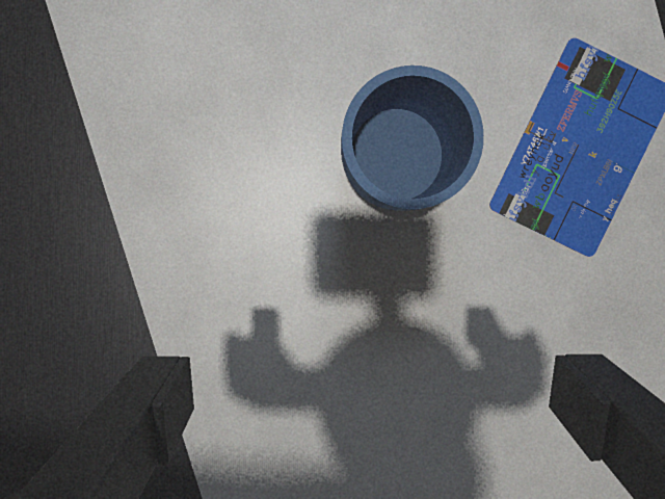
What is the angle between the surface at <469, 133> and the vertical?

2°

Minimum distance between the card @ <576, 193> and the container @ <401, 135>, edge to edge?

2.5 cm

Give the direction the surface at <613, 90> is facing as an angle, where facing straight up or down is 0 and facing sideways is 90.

0°

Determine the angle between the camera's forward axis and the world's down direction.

2°

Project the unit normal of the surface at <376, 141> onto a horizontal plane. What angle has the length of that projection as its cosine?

90°

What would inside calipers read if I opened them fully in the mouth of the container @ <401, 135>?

4.4 cm

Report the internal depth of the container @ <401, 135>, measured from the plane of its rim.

3.9 cm

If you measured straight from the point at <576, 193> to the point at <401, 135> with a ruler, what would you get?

8.5 cm

